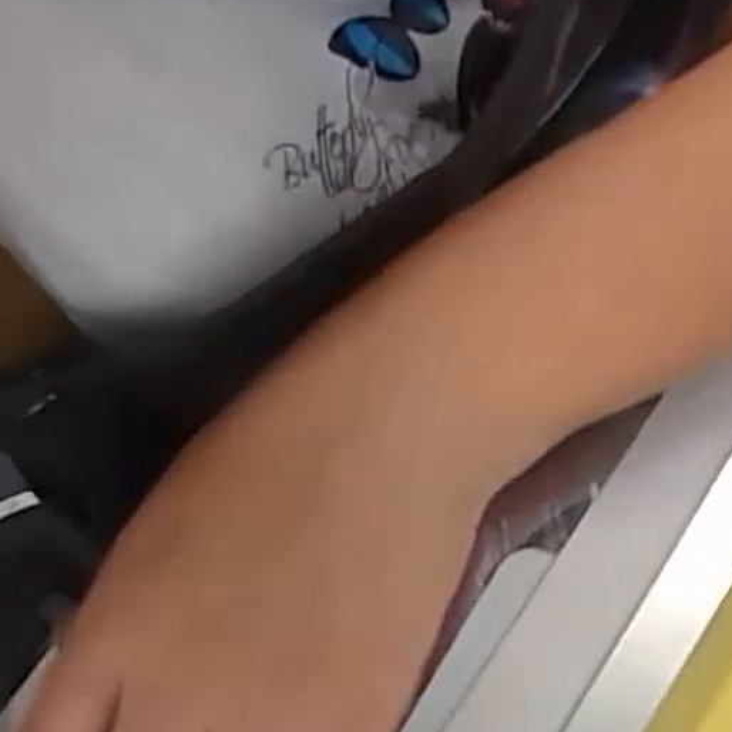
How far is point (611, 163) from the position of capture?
222 mm

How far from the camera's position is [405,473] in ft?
0.701

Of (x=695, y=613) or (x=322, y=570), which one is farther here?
(x=695, y=613)

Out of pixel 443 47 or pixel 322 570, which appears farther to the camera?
pixel 443 47

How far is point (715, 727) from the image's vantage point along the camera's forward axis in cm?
24.3

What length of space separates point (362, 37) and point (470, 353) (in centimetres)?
9.2

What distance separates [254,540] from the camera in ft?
0.684

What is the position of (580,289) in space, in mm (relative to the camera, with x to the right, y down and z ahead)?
(48, -17, 223)

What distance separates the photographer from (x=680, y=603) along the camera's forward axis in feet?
0.827

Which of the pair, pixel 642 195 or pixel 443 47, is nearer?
pixel 642 195

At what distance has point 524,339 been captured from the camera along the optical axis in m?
0.222

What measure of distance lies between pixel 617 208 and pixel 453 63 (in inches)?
2.84

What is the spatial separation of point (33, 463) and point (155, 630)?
0.065 meters

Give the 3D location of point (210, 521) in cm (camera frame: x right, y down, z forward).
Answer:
(-3.2, 3.3, 21.3)

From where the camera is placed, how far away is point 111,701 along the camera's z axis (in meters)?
0.211

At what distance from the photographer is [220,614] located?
203 millimetres

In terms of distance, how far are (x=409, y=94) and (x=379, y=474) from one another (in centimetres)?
11.0

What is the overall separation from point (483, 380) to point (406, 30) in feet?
0.328

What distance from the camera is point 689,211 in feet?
0.719

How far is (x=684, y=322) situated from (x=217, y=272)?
10.8 cm

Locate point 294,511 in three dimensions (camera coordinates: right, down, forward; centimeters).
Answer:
(-1.5, 3.0, 21.0)
